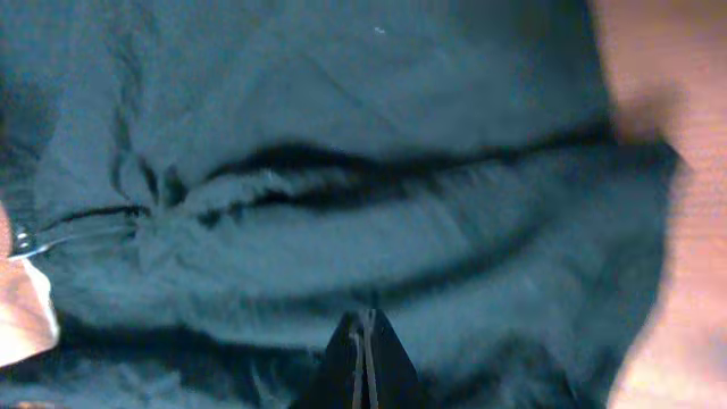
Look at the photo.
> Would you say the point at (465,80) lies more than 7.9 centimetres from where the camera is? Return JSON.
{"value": true}
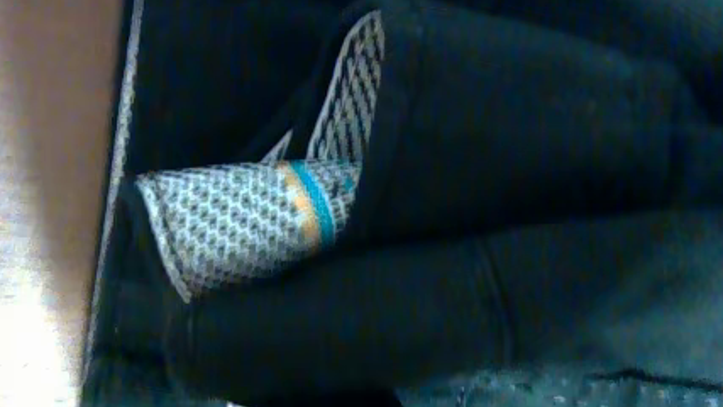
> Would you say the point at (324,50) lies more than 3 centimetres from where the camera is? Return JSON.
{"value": true}
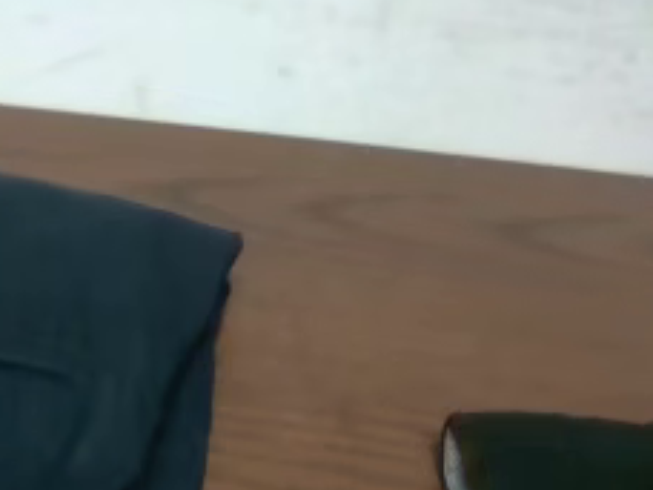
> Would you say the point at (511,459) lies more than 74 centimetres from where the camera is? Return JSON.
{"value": false}
